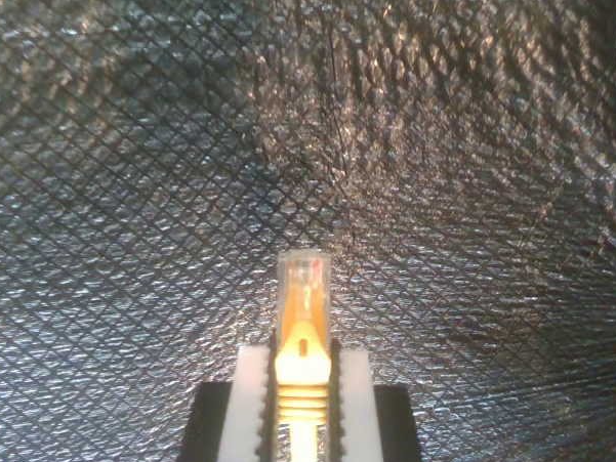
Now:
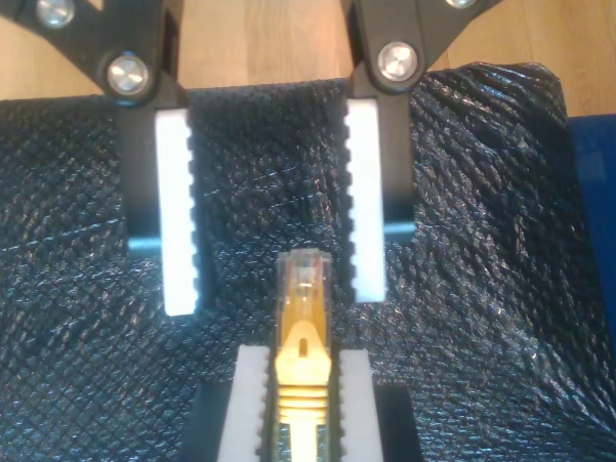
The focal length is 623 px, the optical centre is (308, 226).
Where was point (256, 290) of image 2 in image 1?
[250, 76]
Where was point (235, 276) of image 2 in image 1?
[219, 53]
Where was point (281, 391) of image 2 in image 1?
moved
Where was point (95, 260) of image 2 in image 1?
[8, 13]
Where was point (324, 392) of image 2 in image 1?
moved
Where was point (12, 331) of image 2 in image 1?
out of view
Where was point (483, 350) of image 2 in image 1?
[547, 177]
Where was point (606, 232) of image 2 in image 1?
out of view
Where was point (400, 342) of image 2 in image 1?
[441, 161]
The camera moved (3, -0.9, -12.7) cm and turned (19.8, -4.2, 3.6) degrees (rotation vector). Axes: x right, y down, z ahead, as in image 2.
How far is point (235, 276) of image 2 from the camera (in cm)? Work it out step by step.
In image 1: (219, 53)
Lens distortion: small
Corrected for the turn = (219, 53) rotated by (-19.8, 4.2, -3.6) degrees = (264, 277)
Disparity in x = 264 - 235 = 29 px
Pixels from centre = 264 - 308 = -44 px
Depth = (focal length * move right - pixels from centre * move ahead) / disparity = (623 * 3 - (-44) * (-12.7)) / 29 = (1869 - 558.8) / 29 = 1310.2 / 29 = 45.2 cm
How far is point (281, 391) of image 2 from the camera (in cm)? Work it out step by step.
In image 1: it moved, so can't triangulate
Estimated depth: about 12.8 cm
